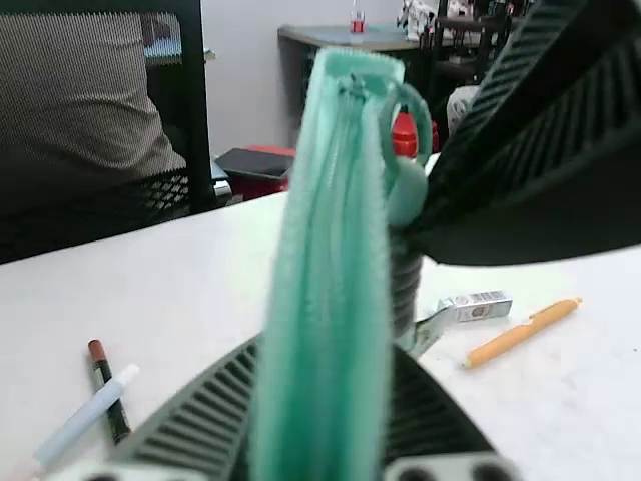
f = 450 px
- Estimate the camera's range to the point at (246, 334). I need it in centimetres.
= 36.5
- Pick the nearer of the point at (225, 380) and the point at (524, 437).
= point at (225, 380)
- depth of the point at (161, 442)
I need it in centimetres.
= 8.4
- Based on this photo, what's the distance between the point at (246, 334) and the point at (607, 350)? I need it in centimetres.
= 30.5
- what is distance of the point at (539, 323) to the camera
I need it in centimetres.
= 40.8
